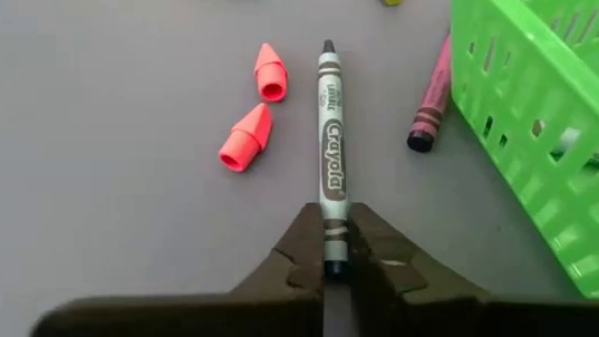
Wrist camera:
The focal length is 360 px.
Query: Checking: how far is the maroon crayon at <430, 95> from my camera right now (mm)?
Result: roughly 107 millimetres
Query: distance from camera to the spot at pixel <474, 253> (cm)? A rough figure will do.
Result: roughly 9 centimetres
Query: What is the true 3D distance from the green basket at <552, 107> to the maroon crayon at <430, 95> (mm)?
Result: roughly 45 millimetres
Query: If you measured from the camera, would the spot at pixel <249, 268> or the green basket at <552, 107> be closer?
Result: the green basket at <552, 107>
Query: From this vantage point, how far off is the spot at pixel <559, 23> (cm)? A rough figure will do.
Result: roughly 10 centimetres
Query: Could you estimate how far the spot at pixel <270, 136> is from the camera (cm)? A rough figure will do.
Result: roughly 11 centimetres
